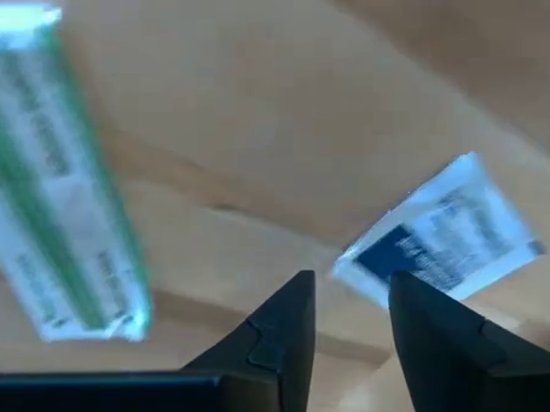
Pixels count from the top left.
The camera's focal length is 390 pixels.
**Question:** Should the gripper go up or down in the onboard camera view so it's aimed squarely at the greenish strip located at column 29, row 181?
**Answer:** Up.

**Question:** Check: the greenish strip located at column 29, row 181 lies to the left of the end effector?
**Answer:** Yes.

